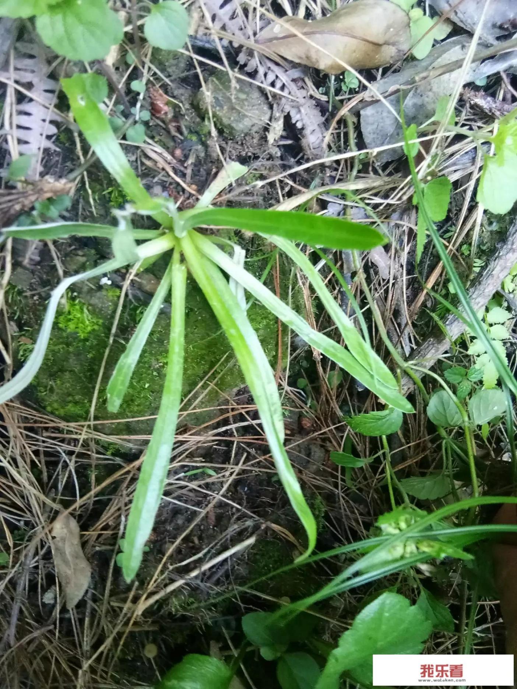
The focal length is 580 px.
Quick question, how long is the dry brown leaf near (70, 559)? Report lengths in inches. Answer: 1.5 in
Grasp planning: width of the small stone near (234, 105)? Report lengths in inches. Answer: 1.2 in
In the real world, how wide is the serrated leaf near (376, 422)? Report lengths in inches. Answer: 0.4 in
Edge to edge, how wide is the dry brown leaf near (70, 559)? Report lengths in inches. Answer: 0.5 in
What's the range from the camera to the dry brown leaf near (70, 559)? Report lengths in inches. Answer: 9.5 in
